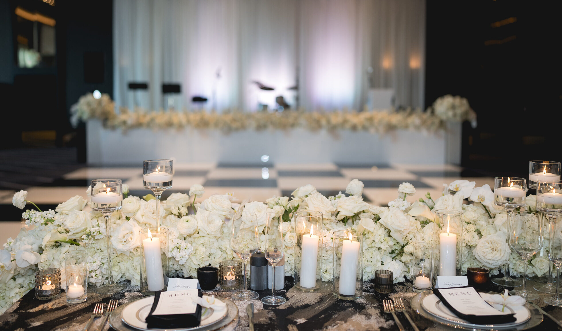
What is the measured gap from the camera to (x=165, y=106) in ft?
36.4

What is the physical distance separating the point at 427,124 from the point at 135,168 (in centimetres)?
414

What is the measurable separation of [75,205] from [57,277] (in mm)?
251

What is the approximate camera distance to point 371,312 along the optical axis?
1069mm

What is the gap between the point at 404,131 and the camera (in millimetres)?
6758

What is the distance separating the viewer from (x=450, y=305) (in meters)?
1.02

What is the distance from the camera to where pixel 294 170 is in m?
5.94

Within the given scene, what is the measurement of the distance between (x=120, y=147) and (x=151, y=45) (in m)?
4.93

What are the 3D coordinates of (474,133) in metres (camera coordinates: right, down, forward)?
(3.19, -0.52, 7.66)

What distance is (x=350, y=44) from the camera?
11.3 m

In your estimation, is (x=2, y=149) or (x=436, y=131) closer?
(x=436, y=131)

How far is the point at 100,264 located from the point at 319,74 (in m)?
10.5

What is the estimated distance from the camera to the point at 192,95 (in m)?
11.1

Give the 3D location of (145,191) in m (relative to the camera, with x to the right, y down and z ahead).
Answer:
(-1.32, 0.25, 4.52)

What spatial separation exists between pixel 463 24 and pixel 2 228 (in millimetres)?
8866

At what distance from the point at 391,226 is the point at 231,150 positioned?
561cm

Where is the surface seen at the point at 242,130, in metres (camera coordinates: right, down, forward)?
(-0.56, -0.51, 6.74)

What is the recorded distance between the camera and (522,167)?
6.22 meters

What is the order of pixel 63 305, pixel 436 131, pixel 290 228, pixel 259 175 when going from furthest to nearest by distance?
pixel 436 131
pixel 259 175
pixel 290 228
pixel 63 305

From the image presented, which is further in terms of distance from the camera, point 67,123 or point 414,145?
point 67,123

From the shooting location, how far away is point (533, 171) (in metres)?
1.50

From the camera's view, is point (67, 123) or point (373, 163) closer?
point (373, 163)

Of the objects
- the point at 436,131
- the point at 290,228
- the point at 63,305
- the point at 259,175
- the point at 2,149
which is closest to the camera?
the point at 63,305
